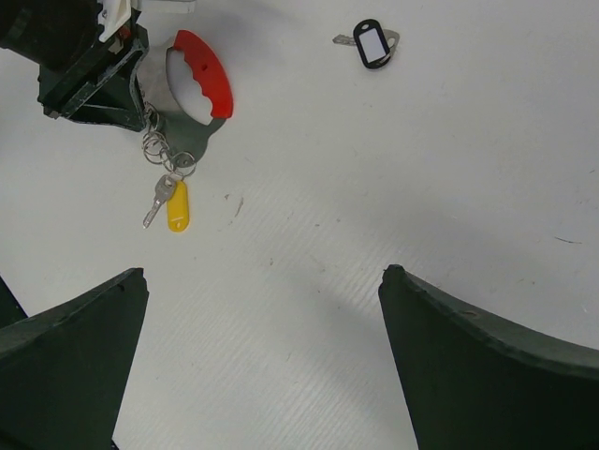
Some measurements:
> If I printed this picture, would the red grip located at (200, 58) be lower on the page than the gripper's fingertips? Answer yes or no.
No.
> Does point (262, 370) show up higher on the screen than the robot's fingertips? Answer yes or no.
No.
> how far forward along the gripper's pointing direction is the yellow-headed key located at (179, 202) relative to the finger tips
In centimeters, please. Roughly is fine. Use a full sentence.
The remaining forward travel before the fingers are even with the yellow-headed key located at (179, 202) is 17 centimeters.
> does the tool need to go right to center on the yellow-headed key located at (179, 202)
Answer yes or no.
no
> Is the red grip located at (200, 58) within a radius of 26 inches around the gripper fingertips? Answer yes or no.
yes
